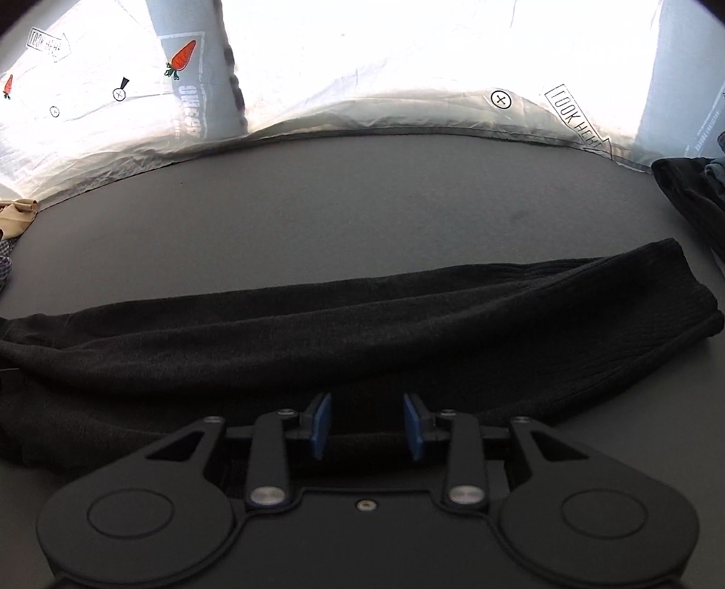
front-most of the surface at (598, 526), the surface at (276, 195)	The surface at (598, 526)
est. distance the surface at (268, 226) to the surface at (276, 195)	54 millimetres
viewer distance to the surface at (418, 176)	338 millimetres
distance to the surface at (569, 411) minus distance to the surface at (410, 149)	-237 millimetres
